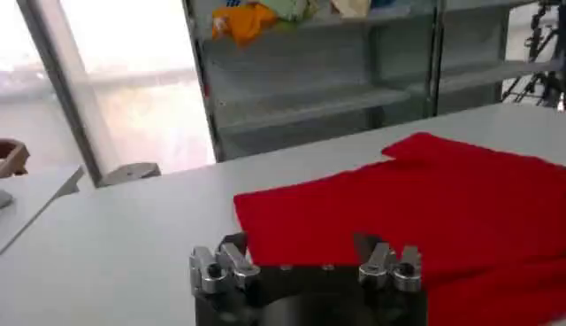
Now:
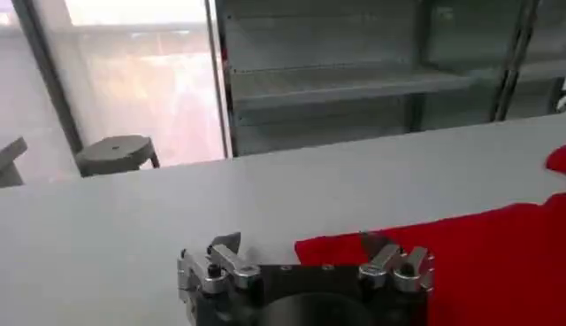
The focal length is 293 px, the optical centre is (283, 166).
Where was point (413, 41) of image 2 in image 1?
[365, 65]
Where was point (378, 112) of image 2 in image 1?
[343, 126]
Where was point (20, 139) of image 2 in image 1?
[80, 167]
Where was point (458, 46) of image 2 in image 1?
[404, 66]
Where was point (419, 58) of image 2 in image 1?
[372, 78]
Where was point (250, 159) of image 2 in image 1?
[220, 164]
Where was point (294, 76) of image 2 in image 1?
[267, 104]
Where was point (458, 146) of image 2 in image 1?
[344, 147]
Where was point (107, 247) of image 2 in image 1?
[148, 207]
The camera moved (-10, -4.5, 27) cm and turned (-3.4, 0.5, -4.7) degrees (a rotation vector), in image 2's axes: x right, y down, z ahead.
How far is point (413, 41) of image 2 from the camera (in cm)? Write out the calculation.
In image 1: (365, 65)
Lens distortion: small
With the camera's turn undone = (365, 65) rotated by (3.4, -0.5, 4.7) degrees = (373, 53)
Shift in x = 373 - 413 = -40 px
Pixels from centre = 373 - 283 = 90 px
Depth = (focal length × move right - pixels from centre × move ahead) / shift = (293 × (-10) - 90 × 27) / (-40) = (-2930 - 2430) / (-40) = -5360 / (-40) = 134.0 cm
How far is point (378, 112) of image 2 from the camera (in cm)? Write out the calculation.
In image 1: (343, 126)
Lens distortion: small
With the camera's turn undone = (343, 126) rotated by (3.4, -0.5, 4.7) degrees = (345, 113)
Shift in x = 345 - 378 = -33 px
Pixels from centre = 345 - 283 = 62 px
Depth = (focal length × move right - pixels from centre × move ahead) / shift = (293 × (-10) - 62 × 27) / (-33) = (-2930 - 1674) / (-33) = -4604 / (-33) = 139.5 cm
